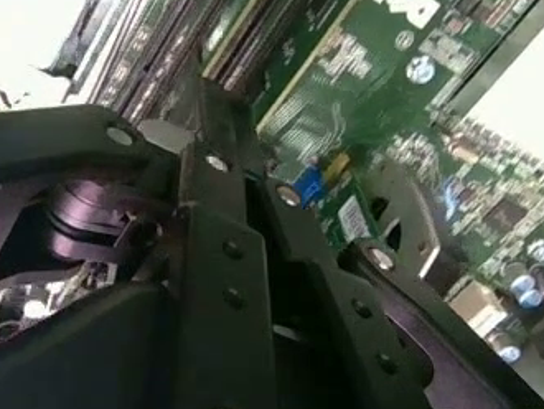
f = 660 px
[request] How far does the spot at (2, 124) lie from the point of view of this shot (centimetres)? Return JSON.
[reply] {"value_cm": 9.7}
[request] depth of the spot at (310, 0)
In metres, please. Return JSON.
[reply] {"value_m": 0.182}
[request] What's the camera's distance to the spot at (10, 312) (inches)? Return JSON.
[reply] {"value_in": 9.9}
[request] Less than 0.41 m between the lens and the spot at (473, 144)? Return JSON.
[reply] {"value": true}
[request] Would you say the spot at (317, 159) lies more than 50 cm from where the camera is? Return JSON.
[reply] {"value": false}
